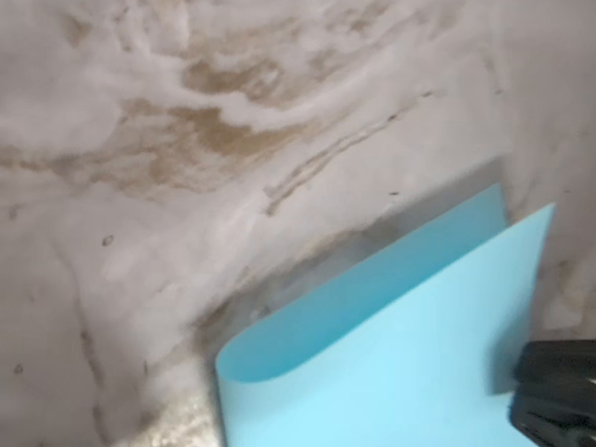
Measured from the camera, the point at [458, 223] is 147 millimeters away.
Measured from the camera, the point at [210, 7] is 100 millimeters away.
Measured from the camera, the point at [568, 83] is 164 millimeters away.
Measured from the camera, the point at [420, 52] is 133 millimeters away.
